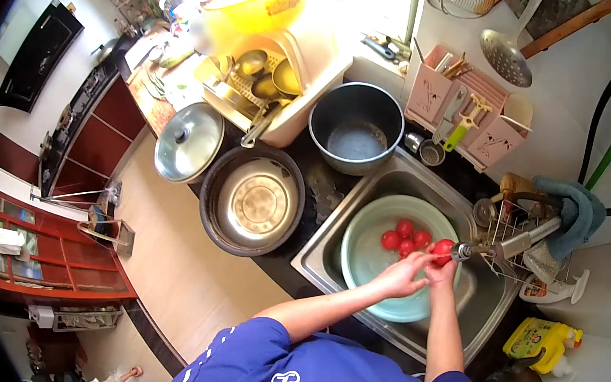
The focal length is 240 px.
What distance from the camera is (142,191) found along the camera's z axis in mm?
1808

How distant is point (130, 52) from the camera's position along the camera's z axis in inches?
44.73

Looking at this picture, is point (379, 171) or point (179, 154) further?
point (179, 154)

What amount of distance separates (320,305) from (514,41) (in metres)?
0.489

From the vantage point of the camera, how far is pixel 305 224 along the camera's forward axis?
0.645m

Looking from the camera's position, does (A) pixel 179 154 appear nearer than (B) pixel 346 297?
No

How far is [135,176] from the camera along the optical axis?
1.887 m

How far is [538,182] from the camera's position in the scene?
11.91 inches

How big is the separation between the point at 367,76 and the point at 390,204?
40.5cm

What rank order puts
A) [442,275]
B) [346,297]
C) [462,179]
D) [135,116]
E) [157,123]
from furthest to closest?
[135,116]
[157,123]
[462,179]
[442,275]
[346,297]

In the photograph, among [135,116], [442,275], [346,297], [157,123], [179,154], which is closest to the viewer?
[346,297]

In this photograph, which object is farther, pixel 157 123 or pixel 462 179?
pixel 157 123

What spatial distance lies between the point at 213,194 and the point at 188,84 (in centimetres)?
46.0

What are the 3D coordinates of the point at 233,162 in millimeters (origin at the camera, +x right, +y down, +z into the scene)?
(-199, -76, 639)

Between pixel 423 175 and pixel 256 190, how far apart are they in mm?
478

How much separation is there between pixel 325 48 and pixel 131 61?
1447mm

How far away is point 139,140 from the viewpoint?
1807mm

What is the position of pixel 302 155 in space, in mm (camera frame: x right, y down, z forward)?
(-10, -105, 712)

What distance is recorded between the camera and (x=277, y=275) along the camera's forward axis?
771 millimetres

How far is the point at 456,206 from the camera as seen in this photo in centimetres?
59.7

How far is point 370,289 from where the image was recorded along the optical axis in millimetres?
373

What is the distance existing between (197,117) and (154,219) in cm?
150.4

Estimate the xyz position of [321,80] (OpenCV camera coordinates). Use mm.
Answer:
(34, -272, 544)
